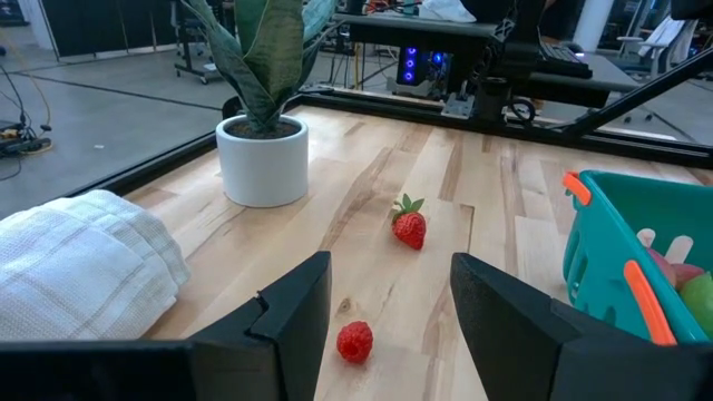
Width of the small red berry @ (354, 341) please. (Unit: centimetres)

approximately 2.5 cm

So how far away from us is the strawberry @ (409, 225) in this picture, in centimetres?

approximately 37.7 cm

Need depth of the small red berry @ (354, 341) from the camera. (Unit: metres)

approximately 0.253 m

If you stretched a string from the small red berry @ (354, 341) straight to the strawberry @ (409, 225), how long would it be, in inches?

approximately 6.1 in

